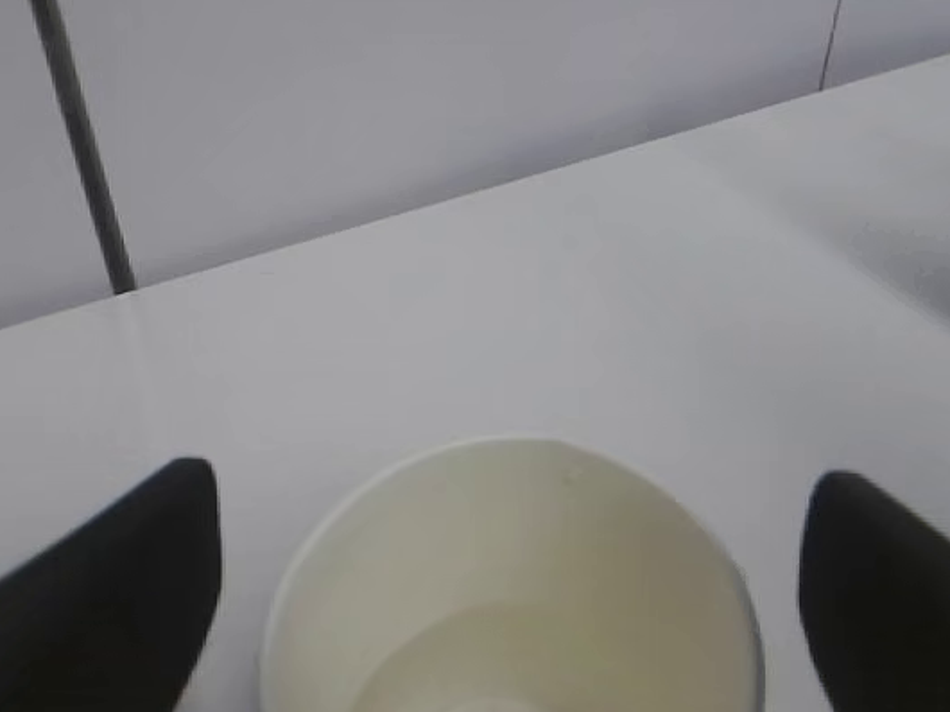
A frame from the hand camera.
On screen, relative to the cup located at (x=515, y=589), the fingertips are higher.
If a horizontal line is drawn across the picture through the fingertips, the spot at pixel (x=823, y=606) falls below it.
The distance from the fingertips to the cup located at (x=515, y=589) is 0.06 meters.
